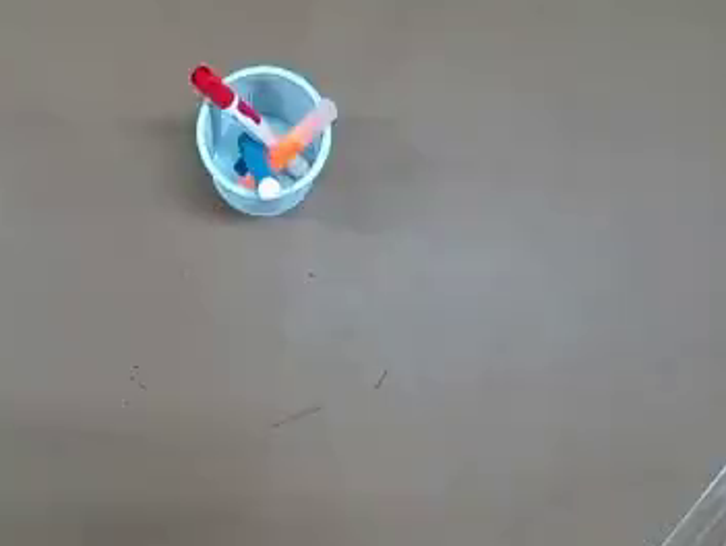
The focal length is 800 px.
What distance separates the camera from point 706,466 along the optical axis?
653 millimetres

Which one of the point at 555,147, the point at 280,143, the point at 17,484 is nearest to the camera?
the point at 280,143

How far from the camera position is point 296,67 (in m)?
0.651

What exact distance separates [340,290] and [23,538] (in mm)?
315

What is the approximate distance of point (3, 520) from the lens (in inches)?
23.43

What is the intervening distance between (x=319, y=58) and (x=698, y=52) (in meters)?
0.311

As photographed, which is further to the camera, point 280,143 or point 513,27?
point 513,27

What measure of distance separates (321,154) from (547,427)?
0.285 metres

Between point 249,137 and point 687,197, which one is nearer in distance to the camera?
point 249,137

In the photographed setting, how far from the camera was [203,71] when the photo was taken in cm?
51.7

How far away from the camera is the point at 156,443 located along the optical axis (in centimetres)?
61.2

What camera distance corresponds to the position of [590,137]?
66.9cm

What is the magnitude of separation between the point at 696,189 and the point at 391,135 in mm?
253

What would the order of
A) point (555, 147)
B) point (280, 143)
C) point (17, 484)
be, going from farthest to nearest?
1. point (555, 147)
2. point (17, 484)
3. point (280, 143)

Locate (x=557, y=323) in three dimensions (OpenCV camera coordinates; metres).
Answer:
(0.155, 0.042, 0.653)

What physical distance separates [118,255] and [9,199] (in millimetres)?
97

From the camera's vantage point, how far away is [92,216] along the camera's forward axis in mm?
624

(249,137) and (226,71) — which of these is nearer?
(249,137)

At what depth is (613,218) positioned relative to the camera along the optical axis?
66.5cm

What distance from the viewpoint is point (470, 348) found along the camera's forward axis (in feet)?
2.112

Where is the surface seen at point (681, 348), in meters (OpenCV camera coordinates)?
(0.257, 0.062, 0.660)

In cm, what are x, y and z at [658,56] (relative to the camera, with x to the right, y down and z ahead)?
(24.0, -17.6, 68.1)

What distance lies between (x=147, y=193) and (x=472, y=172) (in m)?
0.260
